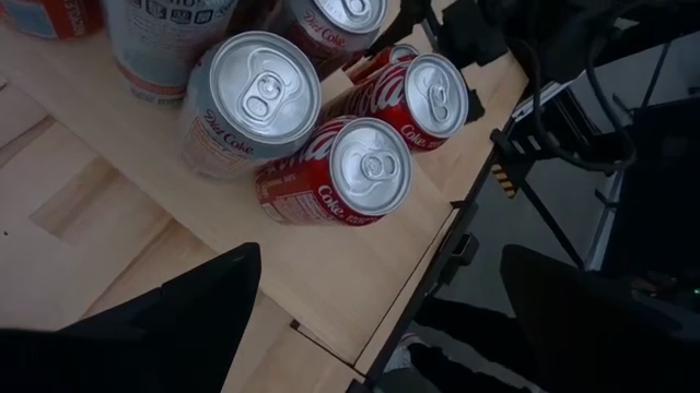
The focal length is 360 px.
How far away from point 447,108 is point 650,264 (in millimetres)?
2641

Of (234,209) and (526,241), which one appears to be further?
(526,241)

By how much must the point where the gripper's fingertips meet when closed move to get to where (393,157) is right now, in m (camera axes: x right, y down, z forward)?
(0.013, -0.043, 0.093)

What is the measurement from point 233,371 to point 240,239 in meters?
0.218

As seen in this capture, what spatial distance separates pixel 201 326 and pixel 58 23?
22.1cm

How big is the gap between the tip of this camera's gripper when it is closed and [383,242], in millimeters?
235

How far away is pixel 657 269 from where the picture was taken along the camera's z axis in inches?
82.44

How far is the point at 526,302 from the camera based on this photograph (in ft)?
0.306

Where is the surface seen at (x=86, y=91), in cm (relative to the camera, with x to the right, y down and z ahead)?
(-17.1, -7.0, 22.6)

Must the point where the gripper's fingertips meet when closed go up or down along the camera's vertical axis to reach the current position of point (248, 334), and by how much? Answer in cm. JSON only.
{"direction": "down", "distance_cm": 14.0}

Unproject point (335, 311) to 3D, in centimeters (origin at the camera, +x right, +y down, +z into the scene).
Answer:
(-1.5, 9.8, 31.0)

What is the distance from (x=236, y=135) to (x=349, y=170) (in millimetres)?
59

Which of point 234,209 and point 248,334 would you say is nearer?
point 234,209

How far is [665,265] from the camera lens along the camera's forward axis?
2078 millimetres

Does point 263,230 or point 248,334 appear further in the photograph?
point 248,334

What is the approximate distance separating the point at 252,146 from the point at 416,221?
0.769 feet

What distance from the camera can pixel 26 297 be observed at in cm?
31.4

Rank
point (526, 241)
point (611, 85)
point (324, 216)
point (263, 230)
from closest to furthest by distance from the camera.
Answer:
point (324, 216) → point (263, 230) → point (526, 241) → point (611, 85)

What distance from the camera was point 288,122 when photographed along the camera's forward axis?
0.172 meters

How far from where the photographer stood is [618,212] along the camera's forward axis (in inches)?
98.08

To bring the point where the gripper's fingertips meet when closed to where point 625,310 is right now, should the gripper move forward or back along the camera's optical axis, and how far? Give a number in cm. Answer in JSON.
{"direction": "back", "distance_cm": 4.4}

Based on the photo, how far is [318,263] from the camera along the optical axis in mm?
305

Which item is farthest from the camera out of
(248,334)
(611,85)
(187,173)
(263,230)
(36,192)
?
(611,85)

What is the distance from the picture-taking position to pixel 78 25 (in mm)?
206

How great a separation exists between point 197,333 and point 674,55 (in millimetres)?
4418

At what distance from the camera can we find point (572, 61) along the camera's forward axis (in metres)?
0.352

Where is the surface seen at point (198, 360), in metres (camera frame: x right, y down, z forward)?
(-0.032, 0.033, 0.072)
